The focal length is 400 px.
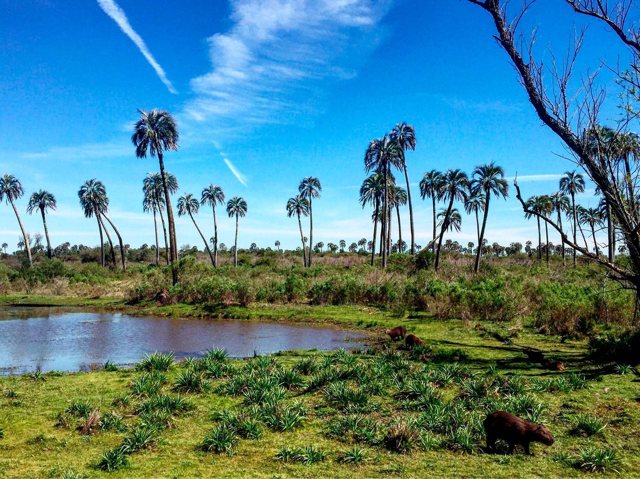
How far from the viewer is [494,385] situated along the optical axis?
8656 mm

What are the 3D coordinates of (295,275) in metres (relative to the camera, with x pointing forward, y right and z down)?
(31.70, -1.92, 2.84)

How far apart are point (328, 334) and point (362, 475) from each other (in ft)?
44.2

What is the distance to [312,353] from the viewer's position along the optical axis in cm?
1361

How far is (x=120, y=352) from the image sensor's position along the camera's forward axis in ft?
48.6

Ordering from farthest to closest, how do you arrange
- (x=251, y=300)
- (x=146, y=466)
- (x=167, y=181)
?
(x=167, y=181), (x=251, y=300), (x=146, y=466)

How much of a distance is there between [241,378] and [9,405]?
4.63 m

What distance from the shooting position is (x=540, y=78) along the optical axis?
29.1 feet

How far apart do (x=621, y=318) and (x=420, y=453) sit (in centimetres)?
1339

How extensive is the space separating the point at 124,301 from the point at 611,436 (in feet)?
107

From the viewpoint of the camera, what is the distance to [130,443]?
615 centimetres

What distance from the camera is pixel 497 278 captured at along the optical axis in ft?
79.8

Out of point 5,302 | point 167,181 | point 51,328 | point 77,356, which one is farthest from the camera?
point 167,181

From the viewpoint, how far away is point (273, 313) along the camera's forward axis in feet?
78.8

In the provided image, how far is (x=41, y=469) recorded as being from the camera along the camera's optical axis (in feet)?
18.2

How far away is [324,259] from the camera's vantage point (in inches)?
2763

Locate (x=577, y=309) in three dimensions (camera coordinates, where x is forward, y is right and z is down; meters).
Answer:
(15.95, 10.36, 2.82)

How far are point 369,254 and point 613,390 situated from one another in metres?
67.5

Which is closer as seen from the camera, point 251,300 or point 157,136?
point 251,300

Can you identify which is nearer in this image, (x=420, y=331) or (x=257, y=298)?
(x=420, y=331)

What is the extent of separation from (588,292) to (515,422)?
1637 cm

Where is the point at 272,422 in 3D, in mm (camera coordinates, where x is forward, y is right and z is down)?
(7016, -833, 3245)
